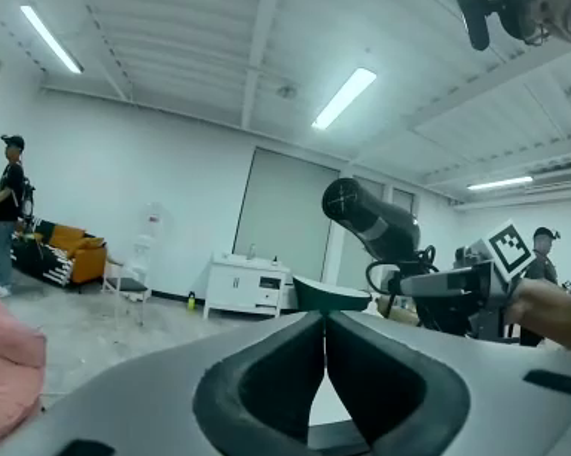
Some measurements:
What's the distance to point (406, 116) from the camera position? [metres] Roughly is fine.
2.2 metres

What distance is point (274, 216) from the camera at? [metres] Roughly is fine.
3.5 metres

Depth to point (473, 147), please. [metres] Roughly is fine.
2.3 metres

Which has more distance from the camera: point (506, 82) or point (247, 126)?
Point (247, 126)

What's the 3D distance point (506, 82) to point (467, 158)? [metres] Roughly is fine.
1.9 metres

